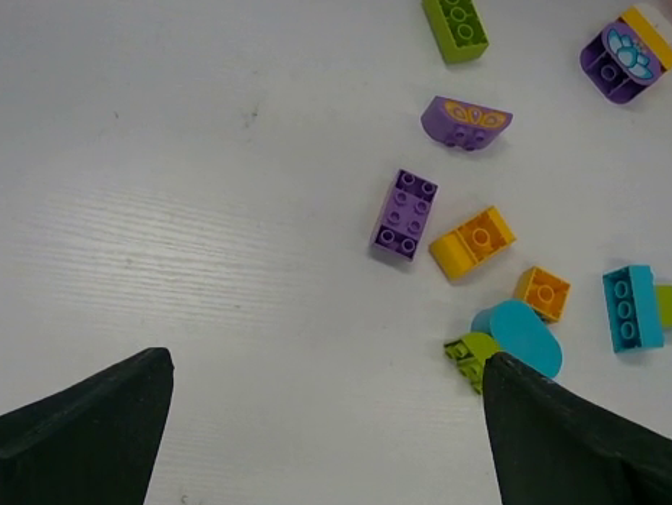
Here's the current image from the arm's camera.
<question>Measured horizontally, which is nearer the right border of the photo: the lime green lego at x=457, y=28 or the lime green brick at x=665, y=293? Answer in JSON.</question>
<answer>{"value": "the lime green brick"}</answer>
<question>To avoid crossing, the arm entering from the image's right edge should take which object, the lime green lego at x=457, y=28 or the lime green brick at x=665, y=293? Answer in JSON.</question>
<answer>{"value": "the lime green brick"}</answer>
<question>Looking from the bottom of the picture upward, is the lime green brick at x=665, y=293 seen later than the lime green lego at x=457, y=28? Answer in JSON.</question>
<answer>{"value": "no"}</answer>
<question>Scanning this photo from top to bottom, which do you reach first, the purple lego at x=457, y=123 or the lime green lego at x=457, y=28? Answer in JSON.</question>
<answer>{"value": "the lime green lego"}</answer>
